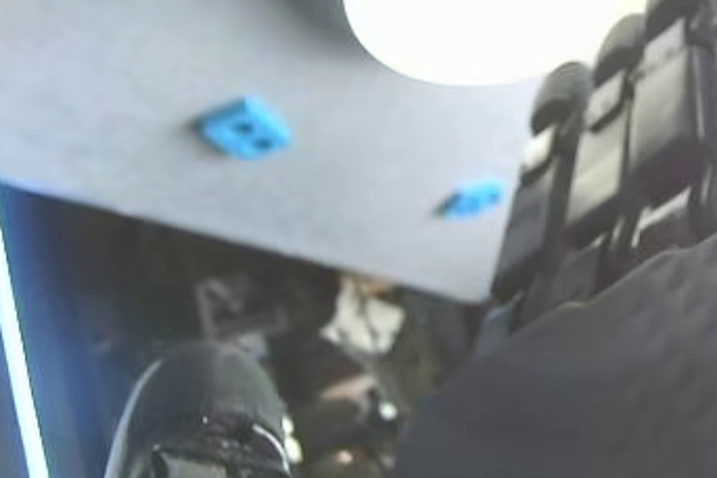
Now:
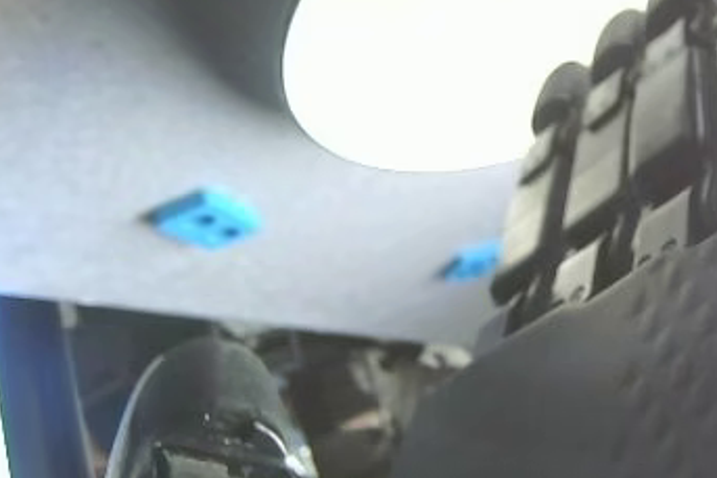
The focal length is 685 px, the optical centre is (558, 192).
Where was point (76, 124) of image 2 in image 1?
[148, 24]
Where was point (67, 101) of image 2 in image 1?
[145, 0]
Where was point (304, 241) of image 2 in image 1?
[323, 162]
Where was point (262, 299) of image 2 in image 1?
[277, 222]
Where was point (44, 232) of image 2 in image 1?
[102, 133]
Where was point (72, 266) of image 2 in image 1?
[119, 171]
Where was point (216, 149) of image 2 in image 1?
[261, 59]
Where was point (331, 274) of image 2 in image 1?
[343, 200]
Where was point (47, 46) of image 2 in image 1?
out of view
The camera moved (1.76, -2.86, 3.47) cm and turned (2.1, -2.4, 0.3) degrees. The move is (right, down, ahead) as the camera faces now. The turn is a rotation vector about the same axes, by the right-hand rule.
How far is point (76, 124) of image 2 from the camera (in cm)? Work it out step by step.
Match in image 1: (148, 24)
Lens distortion: small
Without the rotation = (148, 24) rotated by (-2.1, 2.4, -0.3) degrees = (188, 56)
Shift in x = 188 − 76 = 112 px
Pixels from centre = 188 − 558 = -370 px
Depth = (focal length × move right − pixels from centre × move ahead) ÷ shift = (685 × 1.76 − (-370) × 3.47) ÷ 112 = (1205.6 − (-1283.9)) ÷ 112 = 2489.5 ÷ 112 = 22.2 cm
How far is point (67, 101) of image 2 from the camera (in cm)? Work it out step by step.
Match in image 1: (145, 0)
Lens distortion: small
Without the rotation = (145, 0) rotated by (-2.1, 2.4, -0.3) degrees = (186, 33)
Shift in x = 186 − 67 = 119 px
Pixels from centre = 186 − 558 = -372 px
Depth = (focal length × move right − pixels from centre × move ahead) ÷ shift = (685 × 1.76 − (-372) × 3.47) ÷ 119 = (1205.6 − (-1290.84)) ÷ 119 = 2496.44 ÷ 119 = 21.0 cm
